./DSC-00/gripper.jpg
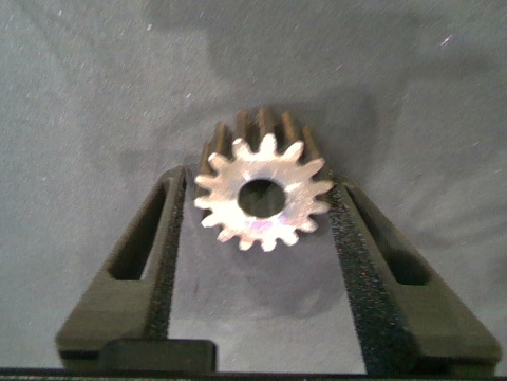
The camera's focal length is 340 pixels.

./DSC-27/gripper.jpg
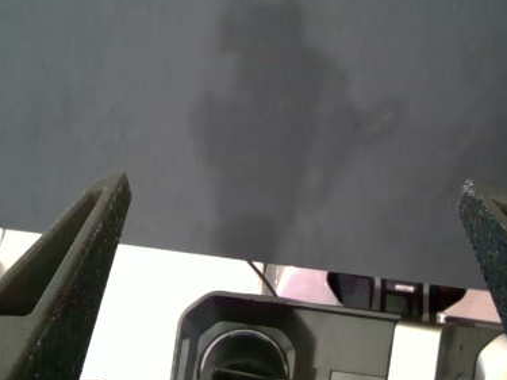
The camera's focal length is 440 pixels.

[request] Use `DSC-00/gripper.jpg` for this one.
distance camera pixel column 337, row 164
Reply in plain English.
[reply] Pixel column 337, row 164 sits 12.8 cm from the camera.
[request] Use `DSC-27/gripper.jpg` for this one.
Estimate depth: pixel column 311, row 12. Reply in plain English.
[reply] The z-distance from the camera to pixel column 311, row 12 is 31.9 cm.
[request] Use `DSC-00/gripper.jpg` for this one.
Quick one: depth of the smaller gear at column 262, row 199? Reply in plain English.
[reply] The smaller gear at column 262, row 199 has a depth from the camera of 11.4 cm.
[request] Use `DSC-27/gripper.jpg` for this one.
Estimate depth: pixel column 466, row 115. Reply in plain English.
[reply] The z-distance from the camera to pixel column 466, row 115 is 34.2 cm.
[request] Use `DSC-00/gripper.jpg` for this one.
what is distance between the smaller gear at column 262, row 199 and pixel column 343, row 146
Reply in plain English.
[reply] The smaller gear at column 262, row 199 and pixel column 343, row 146 sit about 3.6 cm from each other.
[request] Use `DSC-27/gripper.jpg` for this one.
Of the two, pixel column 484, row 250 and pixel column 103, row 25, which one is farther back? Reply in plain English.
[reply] Measured from the camera, the farther of pixel column 484, row 250 and pixel column 103, row 25 is pixel column 103, row 25.
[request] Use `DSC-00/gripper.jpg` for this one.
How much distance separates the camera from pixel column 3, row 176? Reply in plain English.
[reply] The camera sees pixel column 3, row 176 at a depth of 12.5 cm.
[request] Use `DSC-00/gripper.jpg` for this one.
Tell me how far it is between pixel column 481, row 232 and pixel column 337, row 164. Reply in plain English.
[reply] The distance of pixel column 481, row 232 from pixel column 337, row 164 is about 7.2 cm.
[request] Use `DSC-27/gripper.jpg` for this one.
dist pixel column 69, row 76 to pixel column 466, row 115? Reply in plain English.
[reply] A straight line from pixel column 69, row 76 to pixel column 466, row 115 would be 31.1 cm long.
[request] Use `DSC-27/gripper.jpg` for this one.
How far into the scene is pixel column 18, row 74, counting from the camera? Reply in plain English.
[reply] The camera is separated from pixel column 18, row 74 by 34.4 cm.
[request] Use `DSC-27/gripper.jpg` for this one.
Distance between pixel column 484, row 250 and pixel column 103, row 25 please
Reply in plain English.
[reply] The real-world distance between pixel column 484, row 250 and pixel column 103, row 25 is approximately 30.8 cm.
